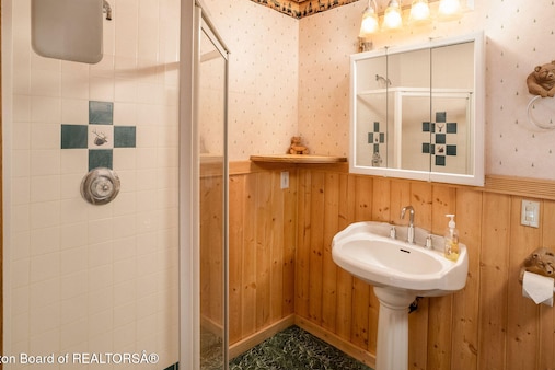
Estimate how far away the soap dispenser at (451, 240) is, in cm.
145.8
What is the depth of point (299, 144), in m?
2.172
